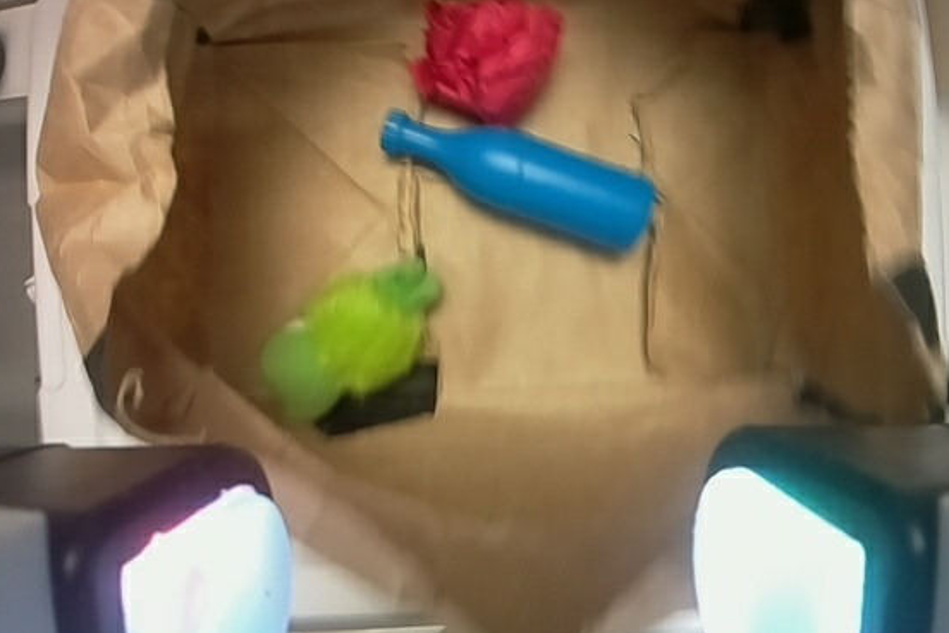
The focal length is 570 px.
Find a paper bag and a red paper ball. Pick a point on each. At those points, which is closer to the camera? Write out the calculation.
Paper bag: at (107, 167), depth ≈ 13.9 cm
Red paper ball: at (490, 54), depth ≈ 20.9 cm
Compare the depths: 13.9 < 20.9
Closer to the camera: paper bag
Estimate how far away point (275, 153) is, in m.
0.245
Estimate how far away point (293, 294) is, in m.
0.244
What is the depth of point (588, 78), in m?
0.248
